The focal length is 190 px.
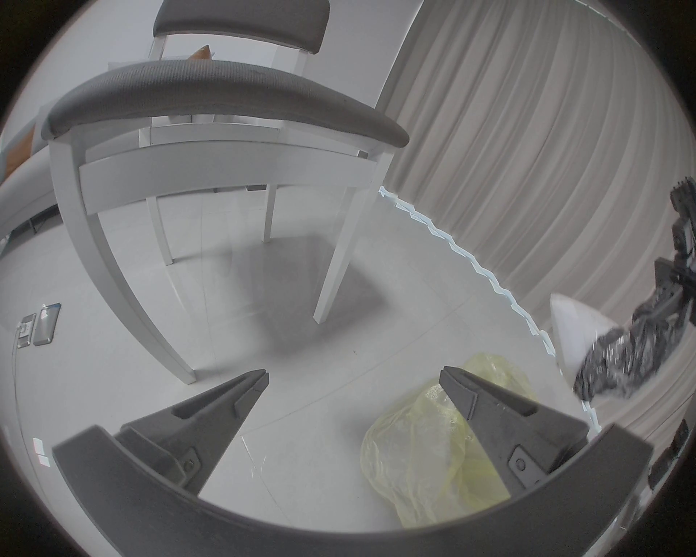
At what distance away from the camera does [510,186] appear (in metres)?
0.89

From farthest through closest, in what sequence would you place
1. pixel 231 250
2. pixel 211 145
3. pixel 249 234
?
pixel 249 234, pixel 231 250, pixel 211 145

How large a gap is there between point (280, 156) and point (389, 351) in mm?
493

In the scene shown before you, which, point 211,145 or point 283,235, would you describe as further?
point 283,235

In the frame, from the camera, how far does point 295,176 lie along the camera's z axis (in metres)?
0.17

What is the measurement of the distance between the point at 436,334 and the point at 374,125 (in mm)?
619

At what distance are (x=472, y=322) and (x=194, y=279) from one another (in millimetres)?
1023

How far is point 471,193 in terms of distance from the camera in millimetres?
1121

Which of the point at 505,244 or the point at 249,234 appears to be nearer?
the point at 249,234

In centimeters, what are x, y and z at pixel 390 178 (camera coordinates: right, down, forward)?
(39.0, -93.7, 158.4)

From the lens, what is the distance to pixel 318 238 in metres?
0.77

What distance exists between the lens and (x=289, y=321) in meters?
0.46

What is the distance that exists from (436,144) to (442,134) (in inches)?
3.77

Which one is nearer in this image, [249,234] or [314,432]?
[314,432]

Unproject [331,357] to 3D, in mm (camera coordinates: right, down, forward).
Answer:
(-40, 183, 428)

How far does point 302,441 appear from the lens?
0.28m

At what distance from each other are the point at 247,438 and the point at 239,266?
45.5 centimetres

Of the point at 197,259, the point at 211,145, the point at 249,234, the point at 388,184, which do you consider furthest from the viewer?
the point at 388,184

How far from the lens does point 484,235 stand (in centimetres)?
111.9

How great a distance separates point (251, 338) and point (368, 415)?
0.31 m

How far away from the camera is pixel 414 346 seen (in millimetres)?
528

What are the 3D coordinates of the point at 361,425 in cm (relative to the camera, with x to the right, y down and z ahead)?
(2.9, 30.4, 33.3)

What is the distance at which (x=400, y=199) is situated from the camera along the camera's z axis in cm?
155.9
